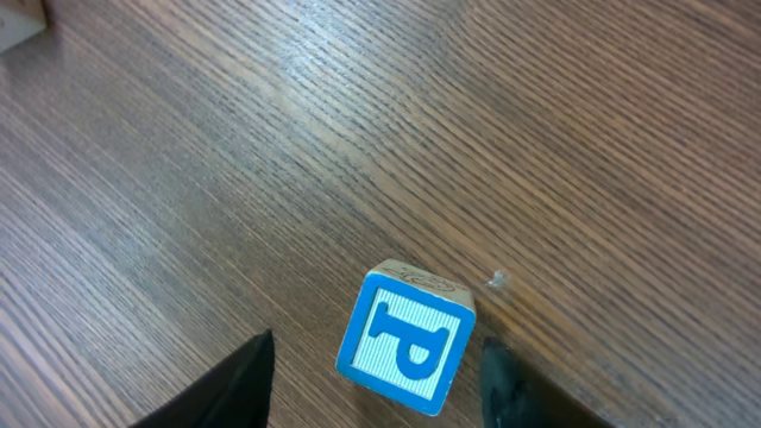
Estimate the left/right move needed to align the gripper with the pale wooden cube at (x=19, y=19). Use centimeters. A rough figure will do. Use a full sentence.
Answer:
Measured sideways from the fingers, the position of the pale wooden cube at (x=19, y=19) is 14 cm to the left.
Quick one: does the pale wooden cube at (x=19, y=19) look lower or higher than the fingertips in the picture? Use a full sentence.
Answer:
The pale wooden cube at (x=19, y=19) is higher in the picture.
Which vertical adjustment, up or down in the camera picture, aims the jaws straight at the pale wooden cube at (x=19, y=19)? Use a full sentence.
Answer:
Going by the hand-eye camera, the hand must shift toward the pale wooden cube at (x=19, y=19) up.
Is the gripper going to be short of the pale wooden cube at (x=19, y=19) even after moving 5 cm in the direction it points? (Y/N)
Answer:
Y
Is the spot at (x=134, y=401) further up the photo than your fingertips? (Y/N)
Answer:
N.
